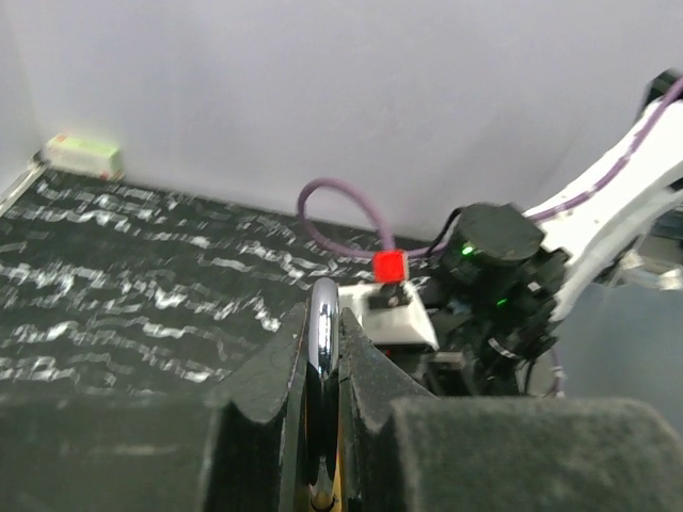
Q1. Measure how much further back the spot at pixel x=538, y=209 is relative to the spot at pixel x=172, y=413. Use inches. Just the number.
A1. 14.9

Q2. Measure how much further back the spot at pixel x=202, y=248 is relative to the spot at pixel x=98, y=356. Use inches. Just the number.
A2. 6.5

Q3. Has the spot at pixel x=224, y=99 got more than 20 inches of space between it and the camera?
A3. Yes.

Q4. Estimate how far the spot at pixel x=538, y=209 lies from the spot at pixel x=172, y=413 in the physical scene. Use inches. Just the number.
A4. 16.7

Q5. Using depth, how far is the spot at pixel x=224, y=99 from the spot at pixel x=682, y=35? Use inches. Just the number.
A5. 25.6

